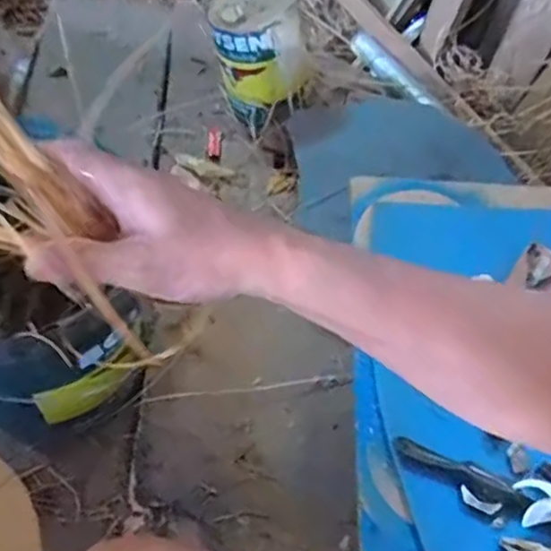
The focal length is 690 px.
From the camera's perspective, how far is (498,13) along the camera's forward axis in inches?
53.31

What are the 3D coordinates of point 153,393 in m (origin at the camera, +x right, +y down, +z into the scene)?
(-0.172, 0.167, 0.971)

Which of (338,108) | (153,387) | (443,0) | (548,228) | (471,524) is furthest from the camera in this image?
(443,0)

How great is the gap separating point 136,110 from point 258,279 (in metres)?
1.017

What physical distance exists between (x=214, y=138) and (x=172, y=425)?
0.601m

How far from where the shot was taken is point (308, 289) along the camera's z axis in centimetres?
38.3

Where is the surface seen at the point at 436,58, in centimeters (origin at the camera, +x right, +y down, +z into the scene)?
(31.5, -42.3, 135.2)

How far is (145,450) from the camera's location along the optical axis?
0.910 meters

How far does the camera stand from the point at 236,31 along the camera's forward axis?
1179 mm

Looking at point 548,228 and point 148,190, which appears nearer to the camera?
point 148,190

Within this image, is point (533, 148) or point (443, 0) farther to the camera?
point (443, 0)

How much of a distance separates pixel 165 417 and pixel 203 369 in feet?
0.330

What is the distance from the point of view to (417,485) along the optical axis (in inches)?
28.54

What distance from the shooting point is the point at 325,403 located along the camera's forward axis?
0.979 metres

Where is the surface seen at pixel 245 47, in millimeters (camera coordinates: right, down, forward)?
(-50, -388, 1188)

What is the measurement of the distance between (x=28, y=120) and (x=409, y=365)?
1159 mm

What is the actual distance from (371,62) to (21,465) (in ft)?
3.325

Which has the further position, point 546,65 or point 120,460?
point 546,65

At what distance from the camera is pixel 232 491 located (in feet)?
2.924

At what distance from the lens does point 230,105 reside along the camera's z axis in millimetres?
1363

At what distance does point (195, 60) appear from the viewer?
1.418m

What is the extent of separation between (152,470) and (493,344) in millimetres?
640

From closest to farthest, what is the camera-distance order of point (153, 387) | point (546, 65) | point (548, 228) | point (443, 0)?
point (548, 228) < point (153, 387) < point (546, 65) < point (443, 0)
